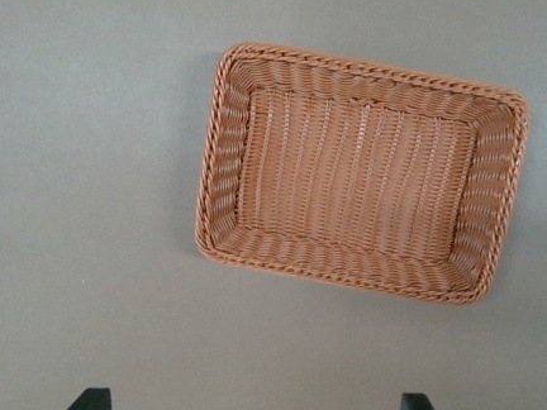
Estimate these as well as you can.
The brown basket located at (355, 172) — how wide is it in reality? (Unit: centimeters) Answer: 34 centimeters
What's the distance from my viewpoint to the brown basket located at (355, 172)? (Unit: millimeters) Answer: Estimated at 601 millimeters.
